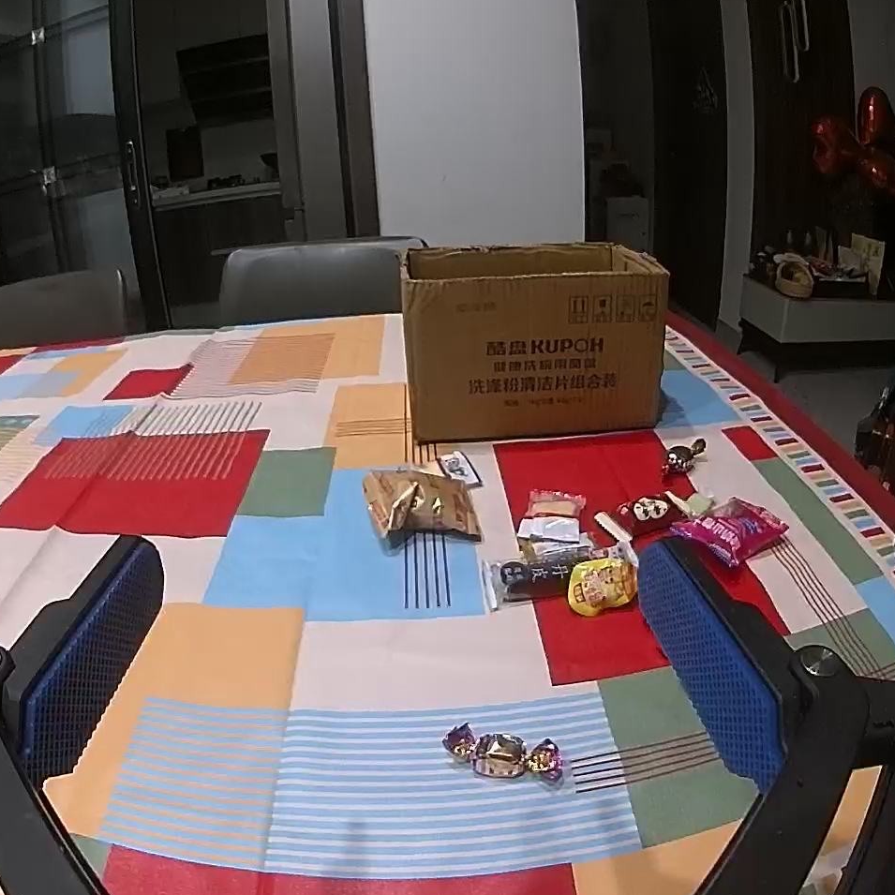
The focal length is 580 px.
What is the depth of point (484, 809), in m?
0.210
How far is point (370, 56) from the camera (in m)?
1.410
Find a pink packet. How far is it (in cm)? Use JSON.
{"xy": [737, 527], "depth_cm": 33.6}
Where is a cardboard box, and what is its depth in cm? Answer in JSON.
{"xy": [524, 341], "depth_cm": 48.2}
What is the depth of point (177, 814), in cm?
20.4
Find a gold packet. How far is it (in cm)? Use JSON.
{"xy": [398, 498], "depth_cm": 39.8}
